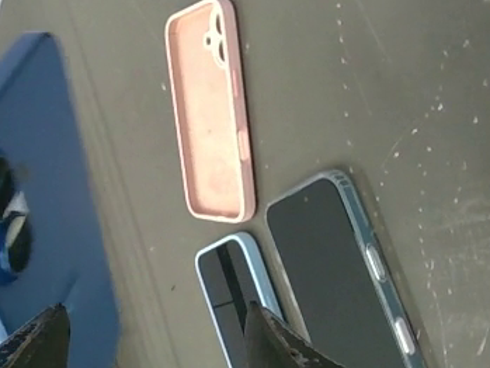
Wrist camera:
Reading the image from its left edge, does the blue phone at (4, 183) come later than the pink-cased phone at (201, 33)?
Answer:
no
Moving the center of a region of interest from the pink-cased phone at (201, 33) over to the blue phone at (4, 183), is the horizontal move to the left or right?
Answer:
left
